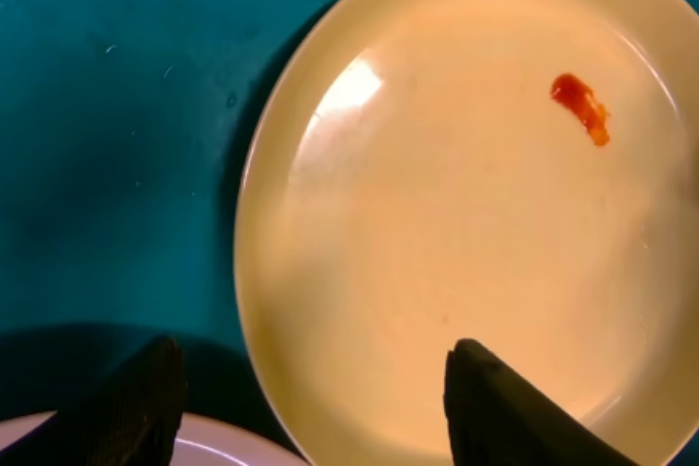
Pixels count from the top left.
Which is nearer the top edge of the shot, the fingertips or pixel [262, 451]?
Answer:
the fingertips
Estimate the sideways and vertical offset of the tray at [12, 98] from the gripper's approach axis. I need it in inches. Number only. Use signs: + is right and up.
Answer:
[-3.2, 1.2]
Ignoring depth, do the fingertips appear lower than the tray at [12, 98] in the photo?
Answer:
yes
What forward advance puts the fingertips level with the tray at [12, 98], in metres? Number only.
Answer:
0.063
